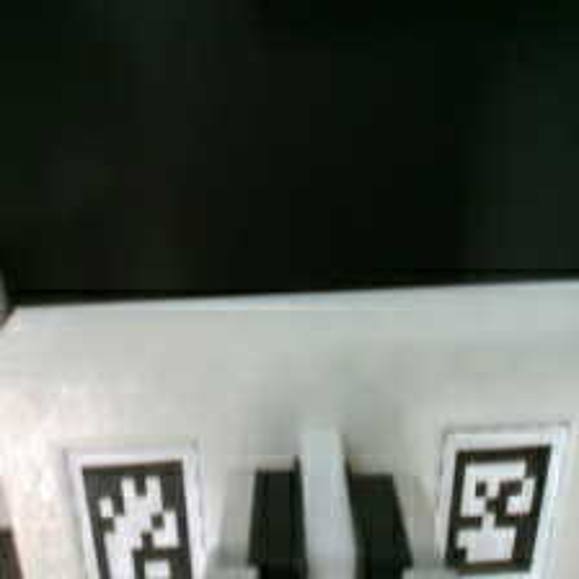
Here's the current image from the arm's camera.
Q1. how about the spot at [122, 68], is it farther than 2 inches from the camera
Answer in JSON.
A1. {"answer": true}

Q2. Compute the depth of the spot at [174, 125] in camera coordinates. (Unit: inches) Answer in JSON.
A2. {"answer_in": 4.9}

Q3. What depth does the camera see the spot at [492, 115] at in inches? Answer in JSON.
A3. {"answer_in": 4.9}

